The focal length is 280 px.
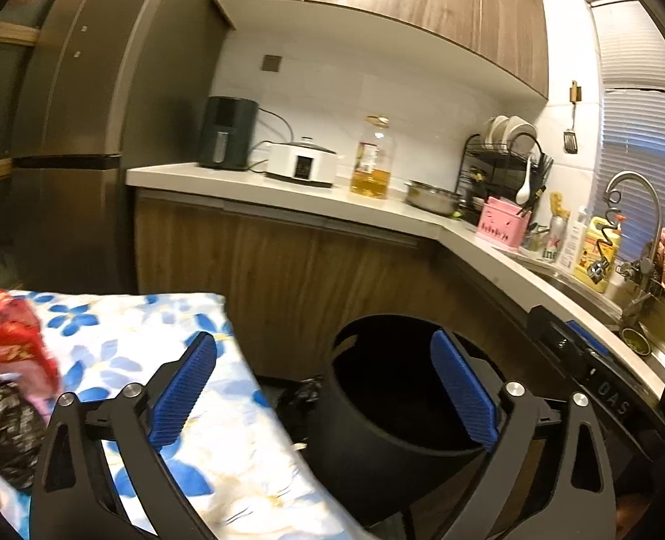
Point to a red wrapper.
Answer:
[6, 346]

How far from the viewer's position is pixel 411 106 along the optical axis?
1.113 metres

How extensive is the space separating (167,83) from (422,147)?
115.9cm

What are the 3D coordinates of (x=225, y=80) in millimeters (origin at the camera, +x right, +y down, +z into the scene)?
(-504, -899, 992)

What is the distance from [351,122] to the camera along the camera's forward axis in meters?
1.130

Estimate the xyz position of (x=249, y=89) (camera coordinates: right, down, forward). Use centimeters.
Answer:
(-38.4, -84.3, 102.5)

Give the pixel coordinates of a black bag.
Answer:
[6,426]

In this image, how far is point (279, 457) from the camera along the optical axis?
21.6 centimetres

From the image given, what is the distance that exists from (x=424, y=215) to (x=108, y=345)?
931mm

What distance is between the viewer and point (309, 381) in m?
0.928

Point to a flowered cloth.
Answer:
(157,359)

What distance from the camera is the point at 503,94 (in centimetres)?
98.0

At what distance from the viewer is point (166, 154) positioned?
0.824 m

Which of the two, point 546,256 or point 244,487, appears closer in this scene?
point 244,487

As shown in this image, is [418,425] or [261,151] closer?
[418,425]

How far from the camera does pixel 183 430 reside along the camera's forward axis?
0.661 ft

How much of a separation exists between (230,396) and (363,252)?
596mm

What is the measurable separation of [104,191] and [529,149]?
1555mm

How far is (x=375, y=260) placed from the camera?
0.806 m

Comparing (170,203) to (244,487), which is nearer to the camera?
(244,487)
